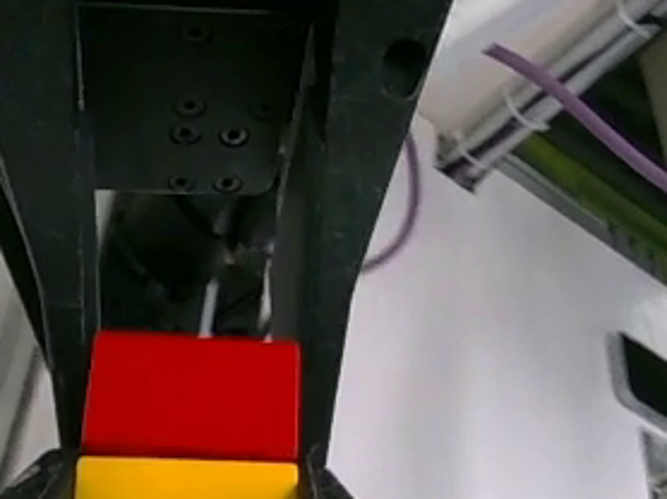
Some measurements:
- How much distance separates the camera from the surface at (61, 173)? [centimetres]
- It's roughly 14.6 centimetres from the lens.
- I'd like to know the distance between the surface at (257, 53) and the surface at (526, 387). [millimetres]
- The distance is about 603 millimetres.
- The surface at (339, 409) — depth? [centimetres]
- The camera is 59.3 centimetres from the surface at (339, 409).
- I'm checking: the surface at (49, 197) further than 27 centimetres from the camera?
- nope
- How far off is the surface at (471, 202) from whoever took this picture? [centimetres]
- It's about 83.8 centimetres away.
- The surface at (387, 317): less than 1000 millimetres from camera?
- yep
